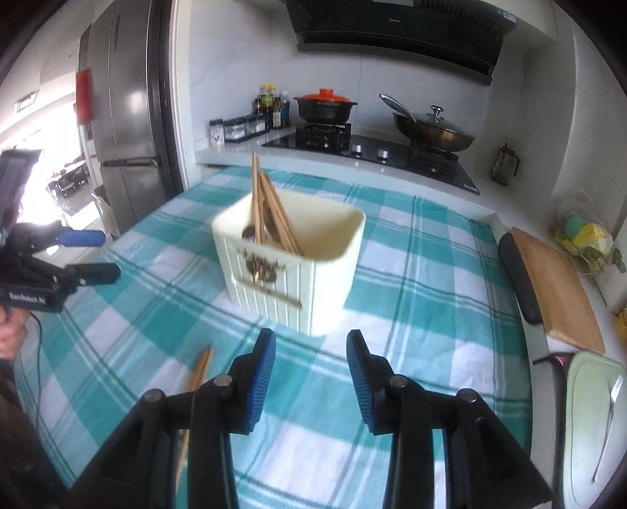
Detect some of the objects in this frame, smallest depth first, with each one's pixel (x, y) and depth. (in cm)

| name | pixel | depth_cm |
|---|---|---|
| wooden chopstick | [196, 379] | 24.2 |
| cream plastic basket | [307, 294] | 24.7 |
| wooden chopstick | [281, 218] | 32.1 |
| metal spoon | [391, 102] | 49.0 |
| frying pan | [432, 129] | 58.9 |
| gas stove | [442, 166] | 69.2 |
| black pot | [325, 107] | 72.9 |

